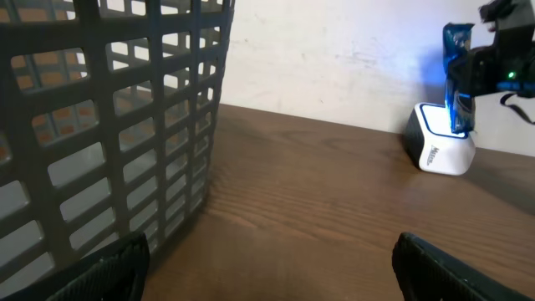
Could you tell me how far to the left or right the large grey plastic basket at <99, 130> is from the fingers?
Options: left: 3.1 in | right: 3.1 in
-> left: 3.1 in
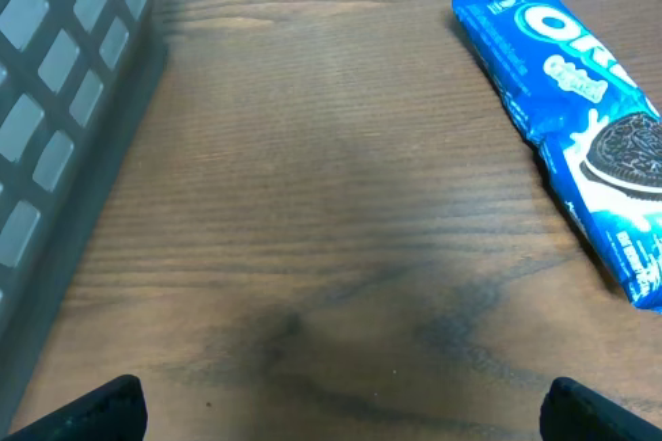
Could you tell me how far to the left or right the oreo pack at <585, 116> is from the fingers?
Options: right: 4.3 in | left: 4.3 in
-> right: 4.3 in
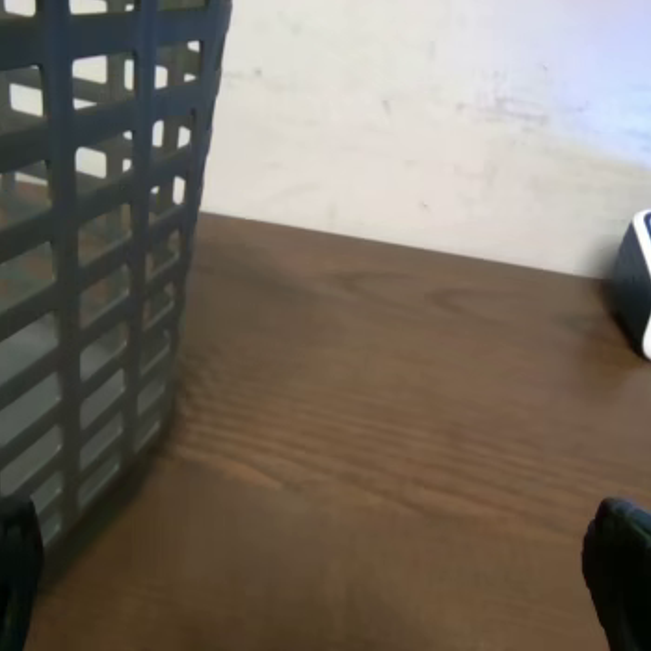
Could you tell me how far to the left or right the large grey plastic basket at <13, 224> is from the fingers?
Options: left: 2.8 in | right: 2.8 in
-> left: 2.8 in
